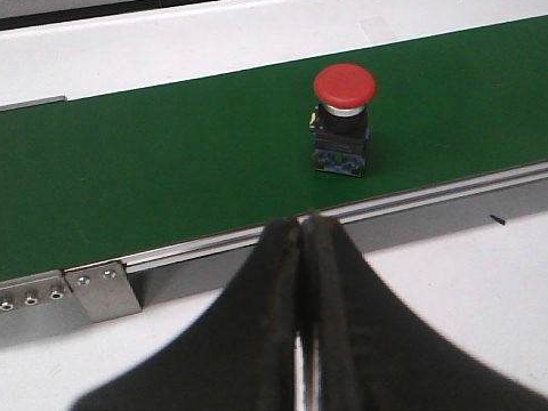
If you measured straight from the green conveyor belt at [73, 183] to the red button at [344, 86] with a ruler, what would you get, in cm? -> Straight line: 19.6 cm.
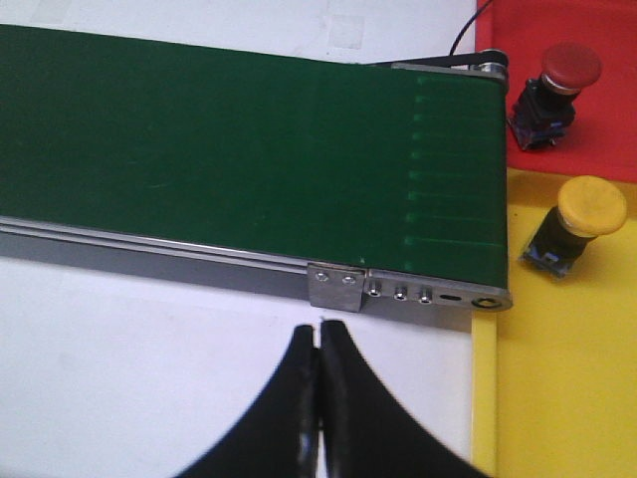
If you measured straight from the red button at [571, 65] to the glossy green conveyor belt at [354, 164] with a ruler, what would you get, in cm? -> Straight line: 16.2 cm.
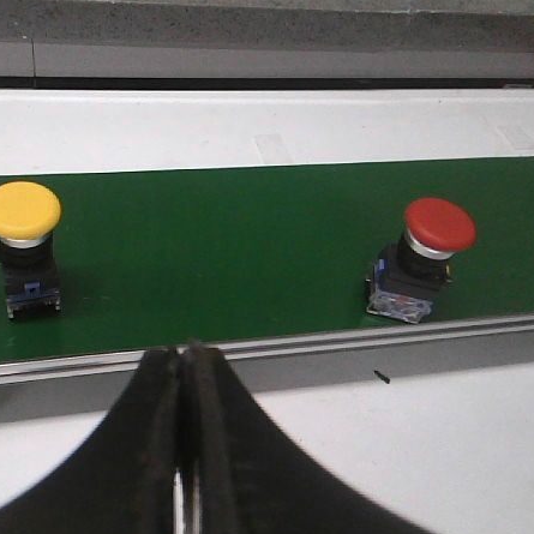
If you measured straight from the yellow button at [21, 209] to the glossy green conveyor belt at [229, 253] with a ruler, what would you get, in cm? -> Straight line: 15.0 cm.
